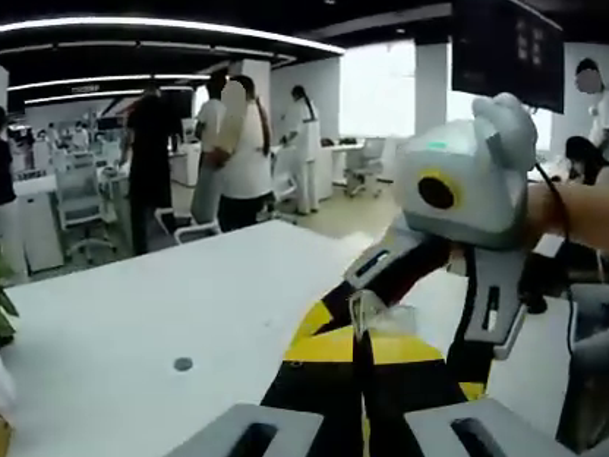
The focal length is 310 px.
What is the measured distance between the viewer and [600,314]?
0.768 meters

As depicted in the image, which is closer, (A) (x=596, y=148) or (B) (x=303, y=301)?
(B) (x=303, y=301)

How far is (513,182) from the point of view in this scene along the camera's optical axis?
136mm

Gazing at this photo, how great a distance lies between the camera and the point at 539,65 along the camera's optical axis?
0.690 metres

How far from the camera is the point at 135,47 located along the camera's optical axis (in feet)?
14.242

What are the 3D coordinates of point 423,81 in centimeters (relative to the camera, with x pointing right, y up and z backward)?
(199.3, 249.7, -457.0)

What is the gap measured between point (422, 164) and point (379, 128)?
18.588 feet

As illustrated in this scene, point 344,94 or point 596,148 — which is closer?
point 596,148

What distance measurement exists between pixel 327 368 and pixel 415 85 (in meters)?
5.580

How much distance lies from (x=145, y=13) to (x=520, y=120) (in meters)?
4.421

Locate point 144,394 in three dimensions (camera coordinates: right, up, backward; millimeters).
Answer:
(-303, -309, -452)

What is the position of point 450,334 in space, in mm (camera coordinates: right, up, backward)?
(298, -238, -585)

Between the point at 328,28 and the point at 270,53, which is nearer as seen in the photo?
the point at 328,28

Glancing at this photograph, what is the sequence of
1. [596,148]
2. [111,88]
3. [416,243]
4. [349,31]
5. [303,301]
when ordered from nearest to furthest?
[416,243] → [303,301] → [596,148] → [349,31] → [111,88]

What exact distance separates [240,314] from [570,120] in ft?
15.378

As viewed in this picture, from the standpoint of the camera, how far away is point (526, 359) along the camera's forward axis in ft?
1.495

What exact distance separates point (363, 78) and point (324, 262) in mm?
5393

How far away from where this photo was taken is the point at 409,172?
0.161m

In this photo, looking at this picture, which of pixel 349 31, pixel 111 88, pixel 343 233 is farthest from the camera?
pixel 111 88

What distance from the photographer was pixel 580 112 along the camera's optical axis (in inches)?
109.12

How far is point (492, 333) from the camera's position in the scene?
13.3cm

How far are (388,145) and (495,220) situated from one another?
202.70 inches

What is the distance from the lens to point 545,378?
1.291 feet
